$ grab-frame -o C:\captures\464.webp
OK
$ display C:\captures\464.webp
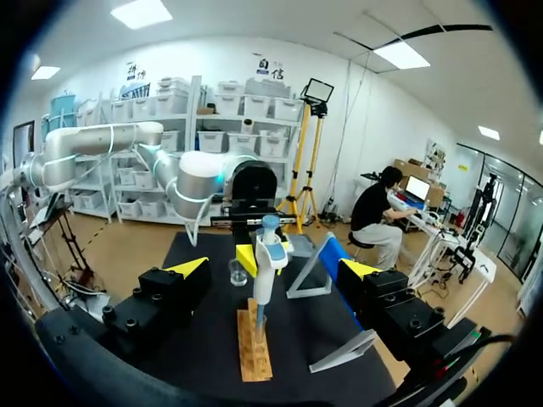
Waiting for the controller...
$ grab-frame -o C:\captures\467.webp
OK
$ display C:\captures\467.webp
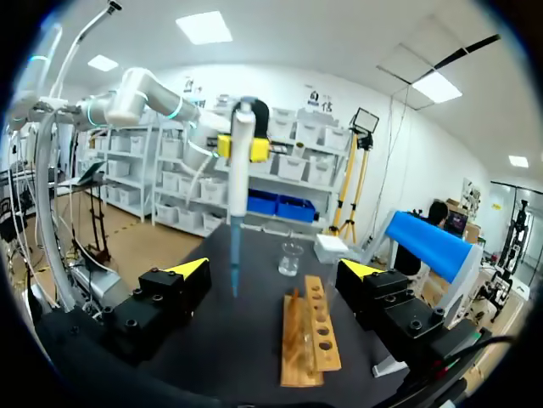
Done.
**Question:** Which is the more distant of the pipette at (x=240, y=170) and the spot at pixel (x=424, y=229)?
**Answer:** The spot at pixel (x=424, y=229).

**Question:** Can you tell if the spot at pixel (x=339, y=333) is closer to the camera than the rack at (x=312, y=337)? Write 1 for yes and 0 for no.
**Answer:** 0

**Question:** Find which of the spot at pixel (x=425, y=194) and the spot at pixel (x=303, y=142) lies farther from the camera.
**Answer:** The spot at pixel (x=425, y=194).

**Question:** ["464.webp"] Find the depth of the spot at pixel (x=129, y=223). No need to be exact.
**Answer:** 1.9 meters.

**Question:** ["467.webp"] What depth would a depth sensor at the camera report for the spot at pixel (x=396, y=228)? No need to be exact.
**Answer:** 0.4 meters.

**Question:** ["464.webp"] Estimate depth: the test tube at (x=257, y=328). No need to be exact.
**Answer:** 0.3 meters.

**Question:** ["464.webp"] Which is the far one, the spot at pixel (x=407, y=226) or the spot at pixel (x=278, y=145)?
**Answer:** The spot at pixel (x=407, y=226).

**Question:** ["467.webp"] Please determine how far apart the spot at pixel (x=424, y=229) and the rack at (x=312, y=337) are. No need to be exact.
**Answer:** 0.3 meters.

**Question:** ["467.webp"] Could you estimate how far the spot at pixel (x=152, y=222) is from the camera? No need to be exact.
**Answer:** 2.1 meters.

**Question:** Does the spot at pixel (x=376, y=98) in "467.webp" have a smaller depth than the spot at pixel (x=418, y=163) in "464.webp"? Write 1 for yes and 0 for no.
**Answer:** 1

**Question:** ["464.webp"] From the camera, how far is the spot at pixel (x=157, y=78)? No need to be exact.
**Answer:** 1.6 meters.

